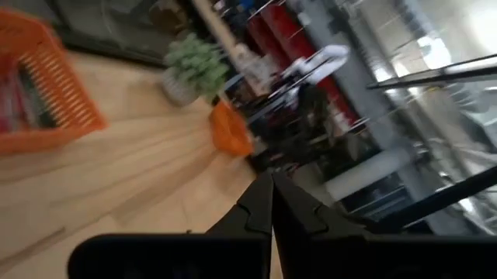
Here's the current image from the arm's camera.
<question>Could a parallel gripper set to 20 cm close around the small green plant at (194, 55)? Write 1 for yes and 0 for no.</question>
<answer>1</answer>
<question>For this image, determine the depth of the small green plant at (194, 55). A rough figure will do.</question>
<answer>It's roughly 54 cm from the lens.</answer>
